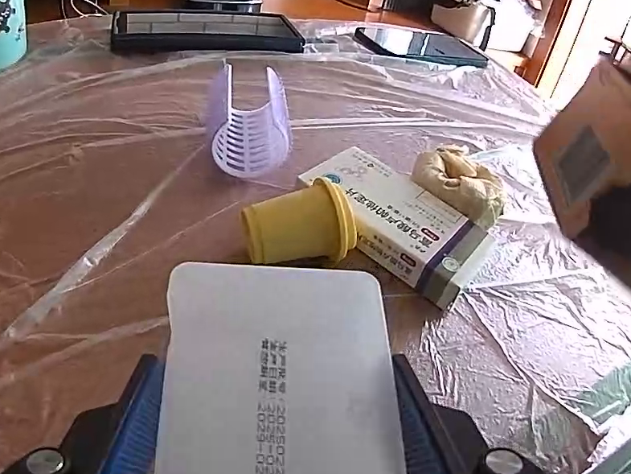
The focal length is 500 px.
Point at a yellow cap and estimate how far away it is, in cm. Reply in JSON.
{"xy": [301, 230], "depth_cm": 20.0}
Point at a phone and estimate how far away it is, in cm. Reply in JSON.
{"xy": [419, 45], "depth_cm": 45.7}
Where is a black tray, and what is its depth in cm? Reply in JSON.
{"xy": [207, 30], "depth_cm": 36.8}
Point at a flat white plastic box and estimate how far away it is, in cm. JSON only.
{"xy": [279, 434], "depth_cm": 9.6}
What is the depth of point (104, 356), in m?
0.168
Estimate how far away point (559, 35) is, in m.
1.414
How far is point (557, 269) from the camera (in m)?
0.245
